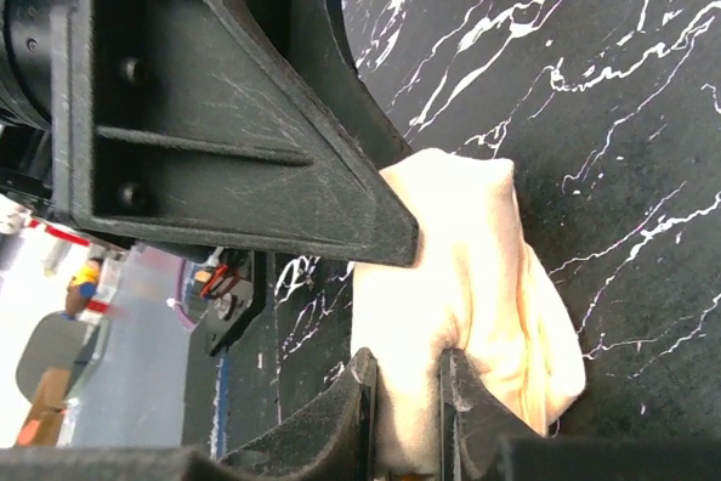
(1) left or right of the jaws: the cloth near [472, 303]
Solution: right
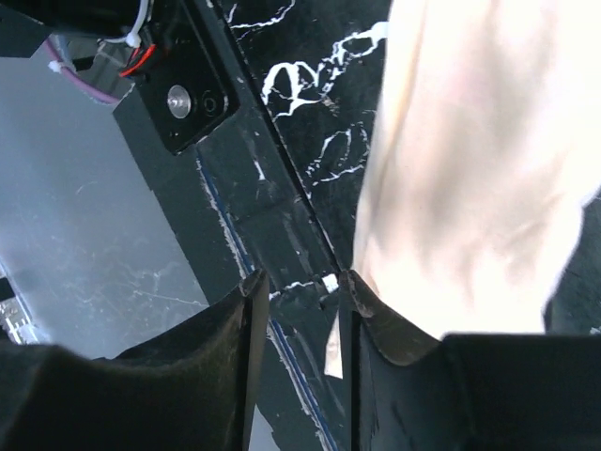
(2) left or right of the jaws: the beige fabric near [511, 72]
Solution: right
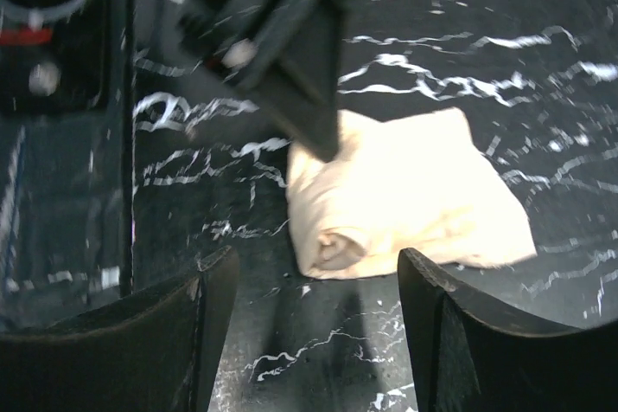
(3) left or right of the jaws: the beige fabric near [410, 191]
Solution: right
